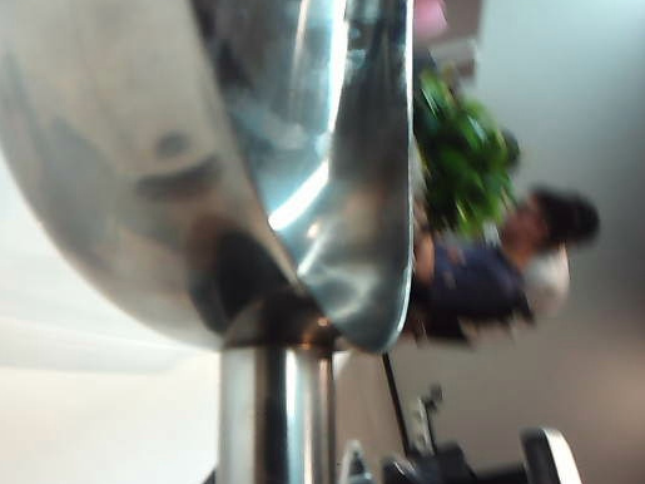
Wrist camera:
| distance camera to the point at column 583, row 147 | 3.4 metres |
| the point at column 532, row 49 or the point at column 485, row 369 farther away | the point at column 485, row 369 |
| distance camera to the point at column 515, row 3 | 3.3 metres |
| distance from camera to the point at column 571, row 310 | 3.8 metres |
